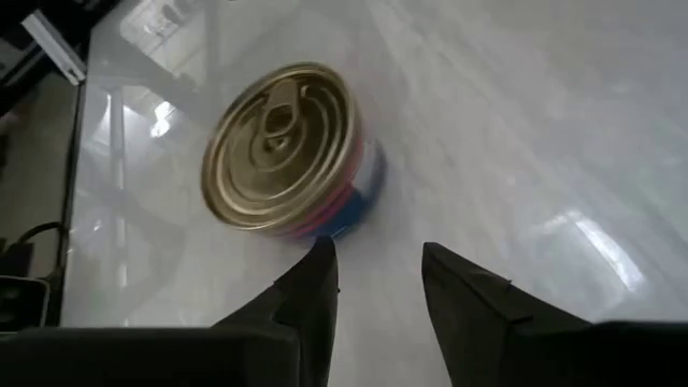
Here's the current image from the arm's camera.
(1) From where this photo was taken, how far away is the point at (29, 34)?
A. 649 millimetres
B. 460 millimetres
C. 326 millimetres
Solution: B
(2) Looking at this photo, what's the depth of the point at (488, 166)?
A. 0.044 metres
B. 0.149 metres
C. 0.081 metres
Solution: B
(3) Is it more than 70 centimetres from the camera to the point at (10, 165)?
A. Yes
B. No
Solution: B
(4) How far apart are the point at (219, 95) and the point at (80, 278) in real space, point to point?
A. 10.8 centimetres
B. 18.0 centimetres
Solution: B
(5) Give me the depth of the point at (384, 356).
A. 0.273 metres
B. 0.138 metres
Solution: B
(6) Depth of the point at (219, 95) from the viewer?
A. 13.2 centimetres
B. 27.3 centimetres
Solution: B
